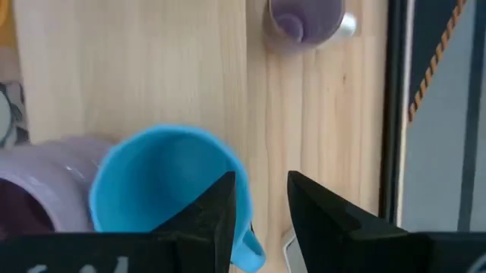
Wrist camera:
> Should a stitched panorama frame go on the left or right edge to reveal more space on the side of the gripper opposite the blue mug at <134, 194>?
Right.
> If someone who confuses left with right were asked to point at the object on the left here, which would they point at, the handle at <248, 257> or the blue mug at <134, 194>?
The handle.
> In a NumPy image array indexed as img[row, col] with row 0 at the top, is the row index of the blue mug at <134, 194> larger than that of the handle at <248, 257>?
No.
